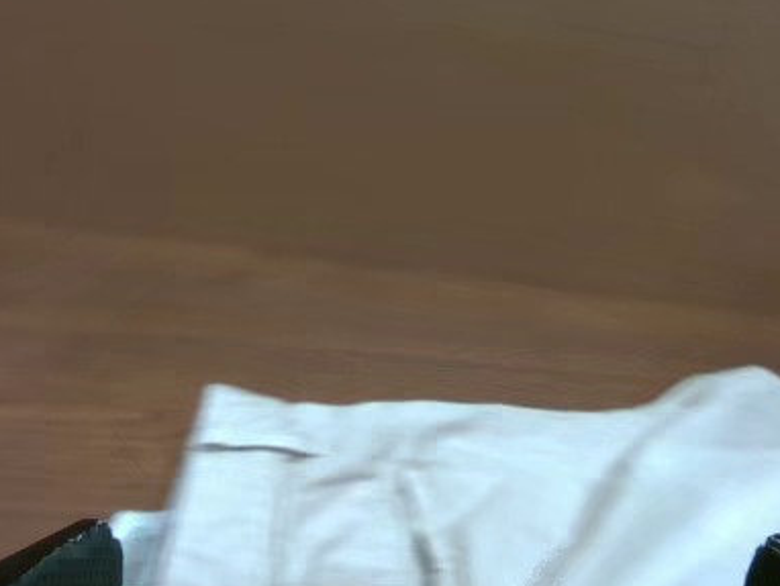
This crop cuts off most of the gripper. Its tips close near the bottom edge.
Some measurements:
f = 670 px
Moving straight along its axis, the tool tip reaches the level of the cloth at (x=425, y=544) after 142 mm.
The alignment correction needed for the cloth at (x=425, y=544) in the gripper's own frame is 6 mm left and 136 mm down.
